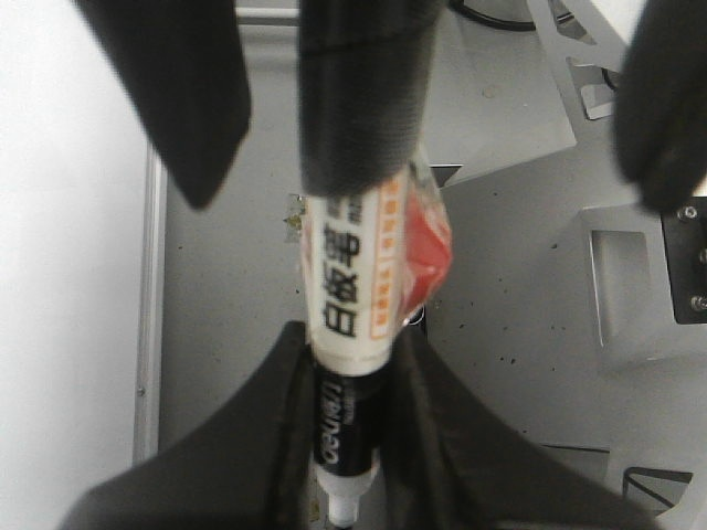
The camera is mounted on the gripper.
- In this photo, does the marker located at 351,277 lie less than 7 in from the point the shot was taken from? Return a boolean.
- true
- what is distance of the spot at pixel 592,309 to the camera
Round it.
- About 20 in from the camera.
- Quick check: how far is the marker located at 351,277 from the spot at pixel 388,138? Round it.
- About 1 in, straight-line.
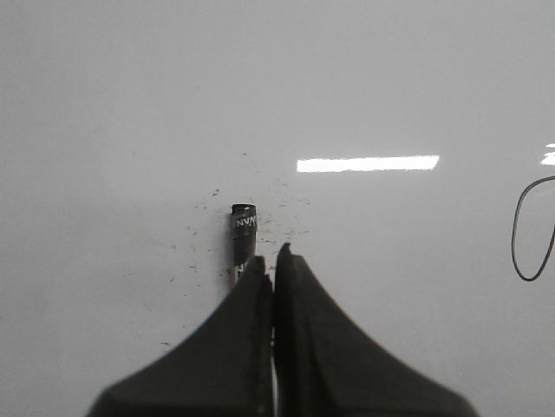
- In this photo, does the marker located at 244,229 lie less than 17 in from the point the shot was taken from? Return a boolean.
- true
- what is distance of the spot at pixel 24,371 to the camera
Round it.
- About 14 in from the camera.
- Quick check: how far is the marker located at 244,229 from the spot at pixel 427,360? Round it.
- About 8 in, straight-line.
